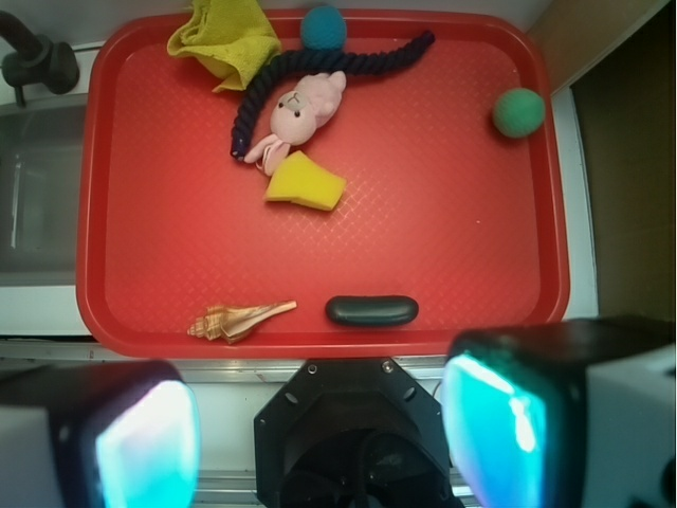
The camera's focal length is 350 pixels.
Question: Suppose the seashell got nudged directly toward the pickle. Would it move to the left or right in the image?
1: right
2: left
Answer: 1: right

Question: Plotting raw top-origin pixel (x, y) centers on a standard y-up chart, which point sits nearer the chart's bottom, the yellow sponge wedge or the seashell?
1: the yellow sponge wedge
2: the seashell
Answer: 1: the yellow sponge wedge

